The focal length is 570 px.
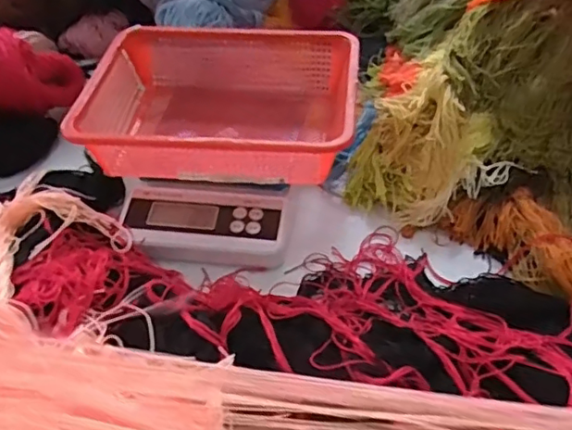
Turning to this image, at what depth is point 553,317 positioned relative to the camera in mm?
429

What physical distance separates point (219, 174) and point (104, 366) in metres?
0.197

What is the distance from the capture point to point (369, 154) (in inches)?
21.77

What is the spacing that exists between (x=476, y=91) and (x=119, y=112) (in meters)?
0.347

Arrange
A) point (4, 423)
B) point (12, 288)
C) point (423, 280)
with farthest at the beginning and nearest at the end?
point (423, 280)
point (12, 288)
point (4, 423)

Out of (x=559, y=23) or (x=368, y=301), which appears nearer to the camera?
(x=368, y=301)

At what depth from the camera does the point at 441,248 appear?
51.8cm

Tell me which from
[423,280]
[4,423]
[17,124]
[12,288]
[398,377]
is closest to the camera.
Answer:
[4,423]

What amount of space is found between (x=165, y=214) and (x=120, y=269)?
83 millimetres

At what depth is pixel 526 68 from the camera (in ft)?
1.749

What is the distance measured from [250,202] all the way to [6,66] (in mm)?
304

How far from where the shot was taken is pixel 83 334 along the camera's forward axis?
41.2 cm

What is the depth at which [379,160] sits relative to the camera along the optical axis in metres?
0.543

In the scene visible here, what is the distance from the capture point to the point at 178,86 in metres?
0.617

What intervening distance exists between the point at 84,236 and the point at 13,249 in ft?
0.189

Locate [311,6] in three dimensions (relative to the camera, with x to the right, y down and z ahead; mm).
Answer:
(31, -251, 687)

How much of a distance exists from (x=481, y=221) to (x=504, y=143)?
3.03 inches

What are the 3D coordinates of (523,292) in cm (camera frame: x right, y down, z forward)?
(18.8, 6.1, 45.4)

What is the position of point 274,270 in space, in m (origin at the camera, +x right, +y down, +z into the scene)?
(-0.010, 0.048, 0.502)

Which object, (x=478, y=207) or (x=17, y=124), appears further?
(x=17, y=124)

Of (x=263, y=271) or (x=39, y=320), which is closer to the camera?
(x=39, y=320)

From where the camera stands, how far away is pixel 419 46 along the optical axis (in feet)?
2.028

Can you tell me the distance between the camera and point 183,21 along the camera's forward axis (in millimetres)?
630
